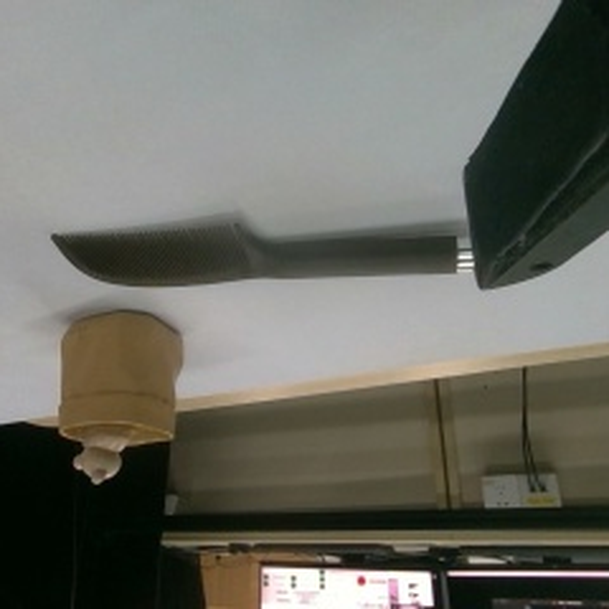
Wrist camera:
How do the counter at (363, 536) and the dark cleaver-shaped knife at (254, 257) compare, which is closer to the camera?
The dark cleaver-shaped knife is closer.
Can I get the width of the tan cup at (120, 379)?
It's about 7.6 cm across.
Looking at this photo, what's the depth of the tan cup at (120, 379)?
The depth is 34.8 cm.
